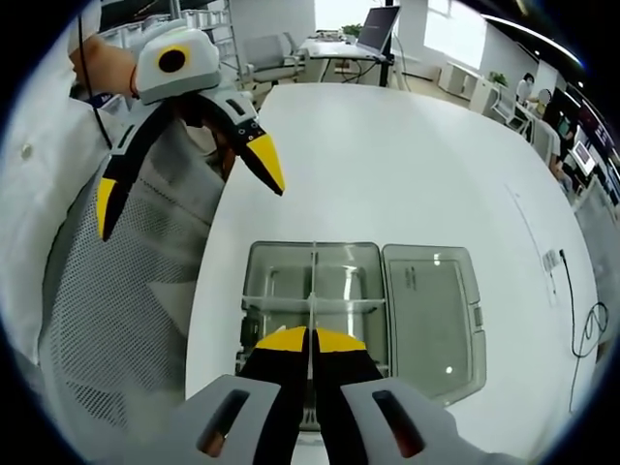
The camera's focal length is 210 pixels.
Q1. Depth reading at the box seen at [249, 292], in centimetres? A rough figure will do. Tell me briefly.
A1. 16 centimetres from the camera.

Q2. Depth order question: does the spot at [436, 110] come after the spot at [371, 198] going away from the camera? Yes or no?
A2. yes

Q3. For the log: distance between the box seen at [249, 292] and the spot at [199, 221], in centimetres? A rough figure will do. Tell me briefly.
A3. Roughly 16 centimetres in a straight line.

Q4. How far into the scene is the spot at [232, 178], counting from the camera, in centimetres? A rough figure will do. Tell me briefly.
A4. 30 centimetres, roughly.

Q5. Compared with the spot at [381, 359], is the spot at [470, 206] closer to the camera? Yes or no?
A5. no

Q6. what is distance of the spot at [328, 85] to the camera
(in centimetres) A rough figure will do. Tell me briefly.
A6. Around 53 centimetres.

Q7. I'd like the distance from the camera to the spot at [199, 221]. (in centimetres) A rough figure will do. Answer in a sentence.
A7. I'd say 27 centimetres.

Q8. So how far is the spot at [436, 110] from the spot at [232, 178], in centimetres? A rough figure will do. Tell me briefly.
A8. About 62 centimetres.

